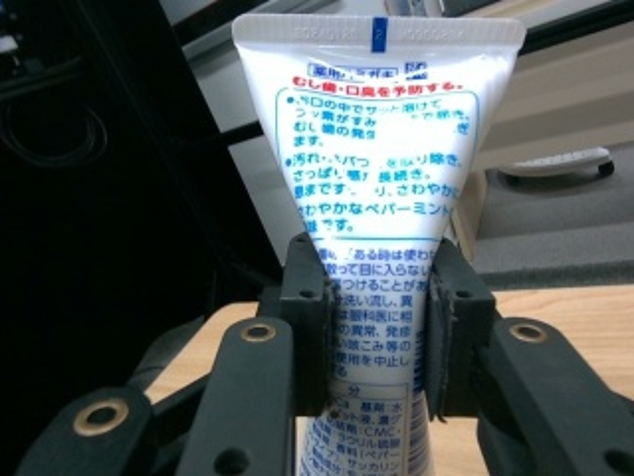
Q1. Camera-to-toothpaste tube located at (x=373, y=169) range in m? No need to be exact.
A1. 0.09

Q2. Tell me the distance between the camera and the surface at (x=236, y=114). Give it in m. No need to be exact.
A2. 1.41

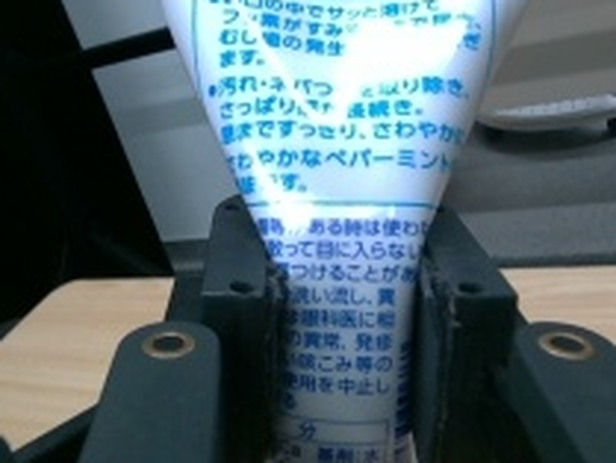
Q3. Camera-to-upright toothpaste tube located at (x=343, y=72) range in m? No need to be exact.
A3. 0.09

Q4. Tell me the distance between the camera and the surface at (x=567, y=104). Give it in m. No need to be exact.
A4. 1.75

